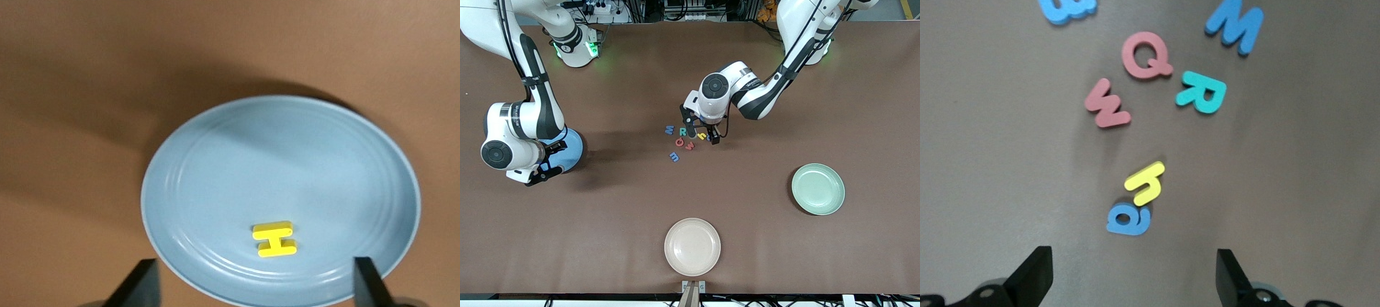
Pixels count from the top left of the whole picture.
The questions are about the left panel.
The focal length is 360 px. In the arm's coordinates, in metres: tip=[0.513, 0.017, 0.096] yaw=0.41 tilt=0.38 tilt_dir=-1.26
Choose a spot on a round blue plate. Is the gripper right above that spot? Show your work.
Round blue plate: at (352, 166)
Spot straight below the gripper: (267, 155)
Gap right in the picture ≈ 0.058 m
Gap up in the picture ≈ -0.009 m
Picture right, in the arm's axes = (cos(yaw), sin(yaw)) = (cos(0.41), sin(0.41)) = (0.917, 0.399)
Picture up, in the arm's axes = (-sin(yaw), cos(yaw)) = (-0.399, 0.917)
Move = gap right * picture right + gap up * picture up = 0.058 * (0.917, 0.399) + (-0.009) * (-0.399, 0.917) = (0.057, 0.015) m
New position = tip + move = (0.513, 0.017) + (0.057, 0.015) = (0.570, 0.032) m
Distance to move = sqrt(0.057^2 + 0.015^2) = 0.059 m
Lined up (within 0.02 m)? 0.059 >= 0.02, so no
